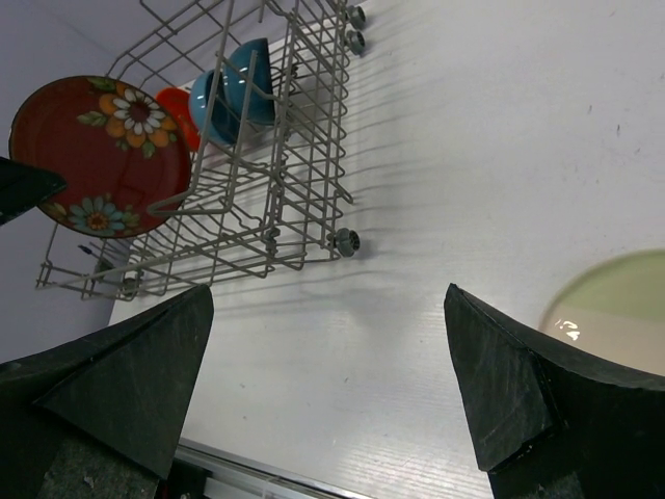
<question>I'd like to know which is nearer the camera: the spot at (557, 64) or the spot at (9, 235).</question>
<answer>In this photo, of the spot at (557, 64) and the spot at (9, 235), the one closer to the camera is the spot at (557, 64).</answer>
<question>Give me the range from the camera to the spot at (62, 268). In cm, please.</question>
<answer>The range from the camera to the spot at (62, 268) is 75.8 cm.</answer>
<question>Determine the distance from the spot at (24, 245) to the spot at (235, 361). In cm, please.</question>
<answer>The real-world distance between the spot at (24, 245) and the spot at (235, 361) is approximately 46.3 cm.</answer>
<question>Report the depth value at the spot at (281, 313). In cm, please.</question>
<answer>In camera coordinates, the spot at (281, 313) has a depth of 55.4 cm.</answer>
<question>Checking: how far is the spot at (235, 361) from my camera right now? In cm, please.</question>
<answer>The camera sees the spot at (235, 361) at a depth of 57.2 cm.</answer>
